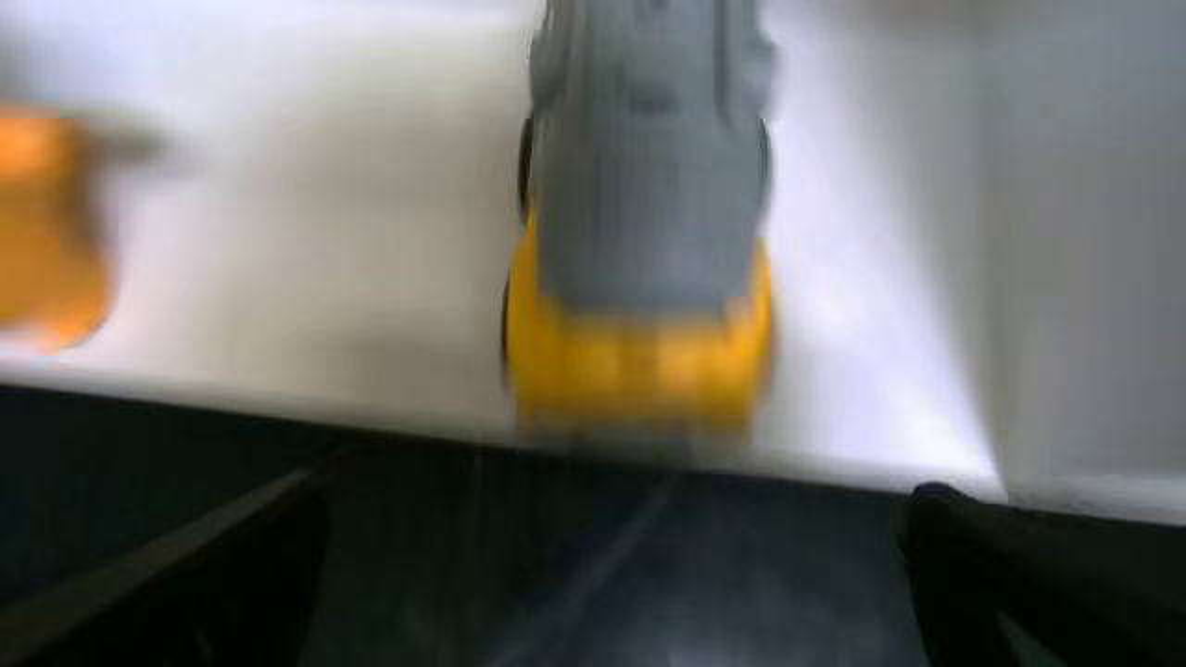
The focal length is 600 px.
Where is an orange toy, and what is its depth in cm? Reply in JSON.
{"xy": [50, 258], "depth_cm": 15.0}
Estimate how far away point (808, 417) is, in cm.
15.5
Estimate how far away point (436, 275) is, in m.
0.169
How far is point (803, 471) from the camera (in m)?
0.155
